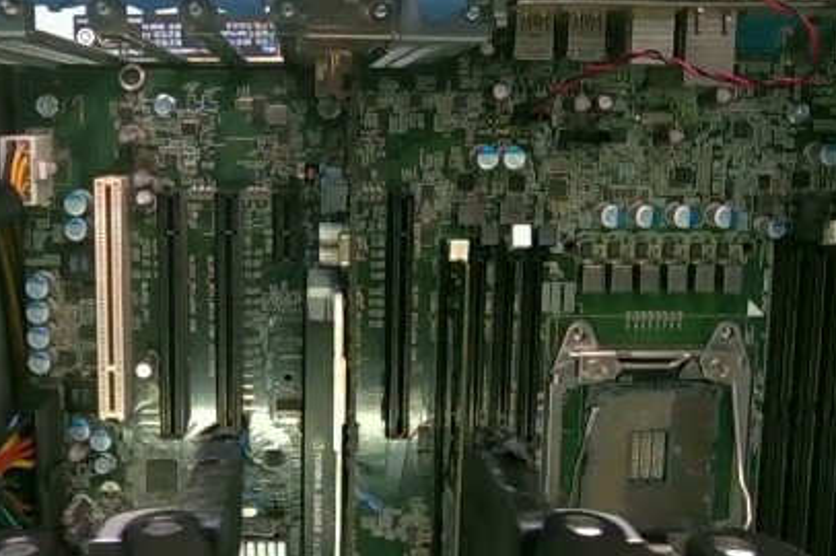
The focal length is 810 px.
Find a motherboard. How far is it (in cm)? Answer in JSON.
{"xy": [521, 235], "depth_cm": 27.5}
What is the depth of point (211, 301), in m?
0.294
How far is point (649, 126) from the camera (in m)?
0.291
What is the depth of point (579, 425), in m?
0.300
